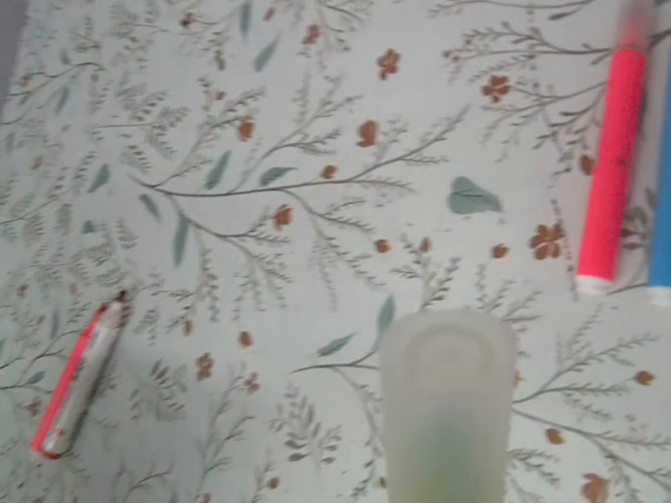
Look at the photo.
Could you check if point column 406, row 151 is closer to the camera than 0.7 m? (Y/N)
Y

0.1 m — is point column 372, row 395 closer than that to the camera? (Y/N)
N

Can you measure point column 134, row 197 to point column 641, row 187 (meters)?
0.376 m

